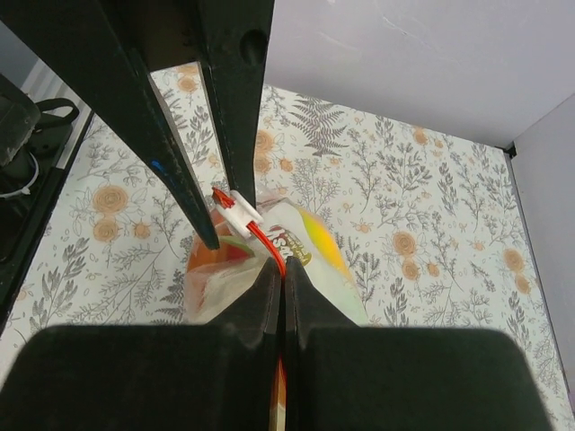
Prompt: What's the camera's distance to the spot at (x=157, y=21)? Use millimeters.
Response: 90 millimeters

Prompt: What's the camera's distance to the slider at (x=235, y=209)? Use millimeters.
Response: 125 millimeters

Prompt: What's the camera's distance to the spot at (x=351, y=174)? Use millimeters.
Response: 552 millimeters

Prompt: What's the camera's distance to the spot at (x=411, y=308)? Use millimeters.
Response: 479 millimeters

